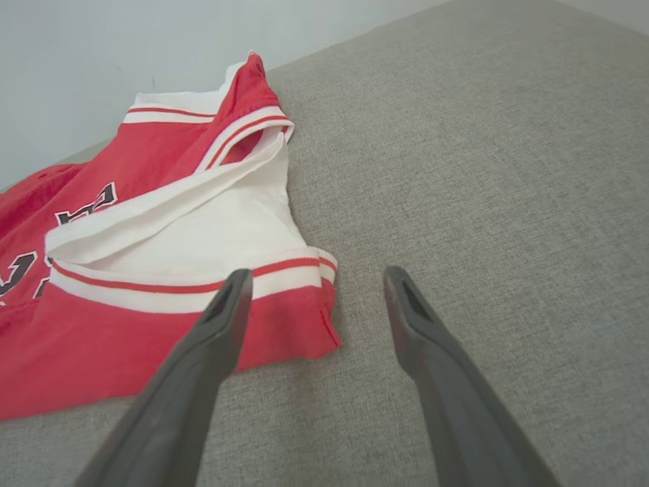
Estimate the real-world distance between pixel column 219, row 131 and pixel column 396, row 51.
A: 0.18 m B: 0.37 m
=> A
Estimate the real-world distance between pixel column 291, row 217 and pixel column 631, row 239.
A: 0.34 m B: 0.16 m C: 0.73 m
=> B
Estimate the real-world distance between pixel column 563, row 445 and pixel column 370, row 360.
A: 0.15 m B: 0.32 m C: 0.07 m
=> C
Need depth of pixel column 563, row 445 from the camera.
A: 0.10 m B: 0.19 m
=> A
